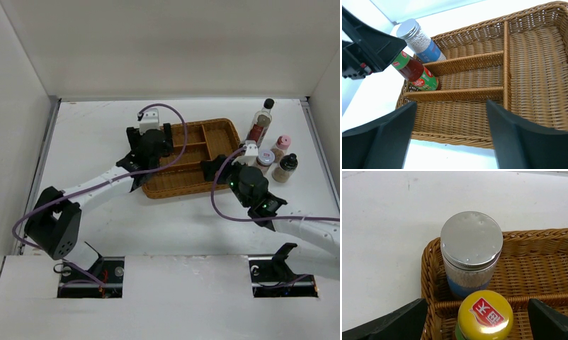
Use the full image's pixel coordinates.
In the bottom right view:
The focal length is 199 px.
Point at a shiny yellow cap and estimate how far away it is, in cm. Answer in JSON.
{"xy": [485, 317], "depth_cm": 11.6}
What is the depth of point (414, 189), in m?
0.39
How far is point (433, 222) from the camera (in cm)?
36.9
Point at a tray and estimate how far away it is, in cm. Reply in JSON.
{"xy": [555, 237], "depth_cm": 30.4}
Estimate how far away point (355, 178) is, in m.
0.39
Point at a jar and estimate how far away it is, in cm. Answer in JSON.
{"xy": [468, 276], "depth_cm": 19.4}
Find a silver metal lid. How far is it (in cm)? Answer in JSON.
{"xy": [471, 239], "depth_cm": 17.9}
